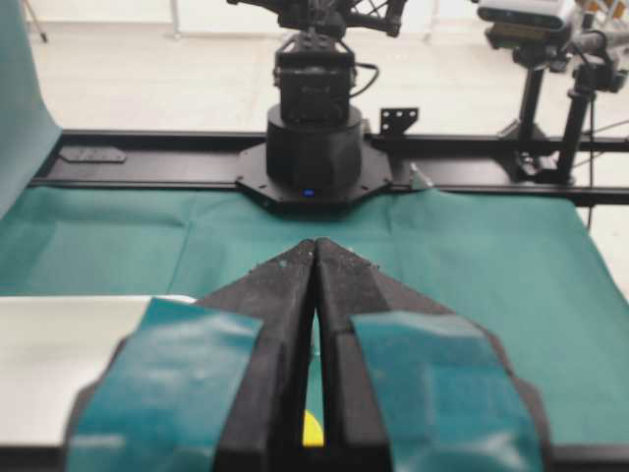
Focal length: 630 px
So which is further, the surface at <222, 60> or the surface at <511, 196>?
The surface at <222, 60>.
How far from the surface at <474, 247> is the surface at <511, 196>?
13.7 cm.
Given the surface at <474, 247> and the surface at <589, 350>, return the one farther from the camera.
The surface at <474, 247>.
What is the true 3D distance from the surface at <304, 79> to the surface at <222, 60>?
298.8 cm.
